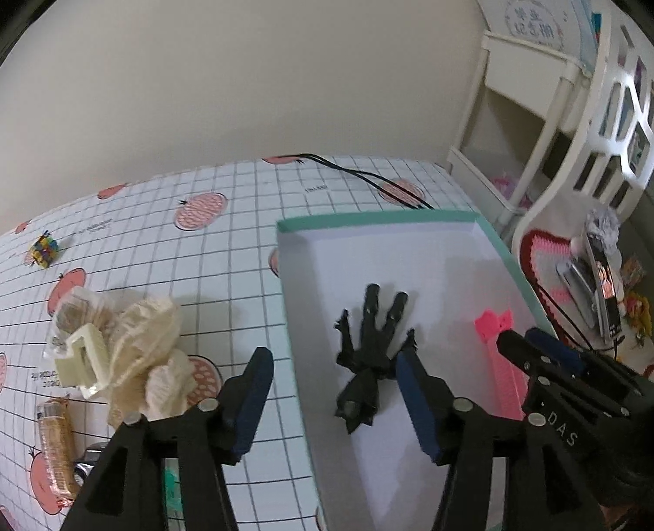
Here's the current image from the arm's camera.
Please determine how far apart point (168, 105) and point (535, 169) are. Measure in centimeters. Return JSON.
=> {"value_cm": 57.6}
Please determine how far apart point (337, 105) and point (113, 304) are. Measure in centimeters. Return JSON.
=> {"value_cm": 42.9}
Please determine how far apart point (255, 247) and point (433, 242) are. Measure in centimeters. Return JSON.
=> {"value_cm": 18.4}
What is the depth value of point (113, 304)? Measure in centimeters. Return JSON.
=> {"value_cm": 17.9}
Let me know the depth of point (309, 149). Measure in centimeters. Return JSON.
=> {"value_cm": 45.7}
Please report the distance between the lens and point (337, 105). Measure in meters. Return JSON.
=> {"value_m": 0.400}
